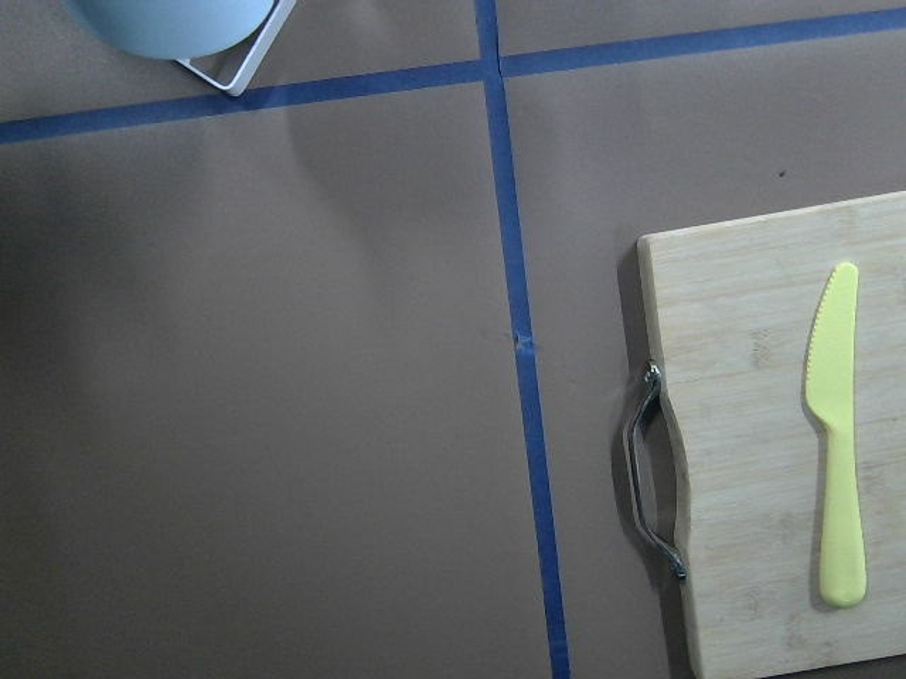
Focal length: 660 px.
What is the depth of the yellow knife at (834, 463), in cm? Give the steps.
Actual span ≈ 16.3 cm
Opposite edges: (829, 279), (838, 606)
Span in pixels = √((838 - 829)² + (606 - 279)²) = 327 px
Distance = focal length · actual span / span in pixels = 660 · 16.3 / 327 = 32.9 cm
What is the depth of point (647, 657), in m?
0.345
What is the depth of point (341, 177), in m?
0.316
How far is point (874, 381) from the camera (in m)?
0.316
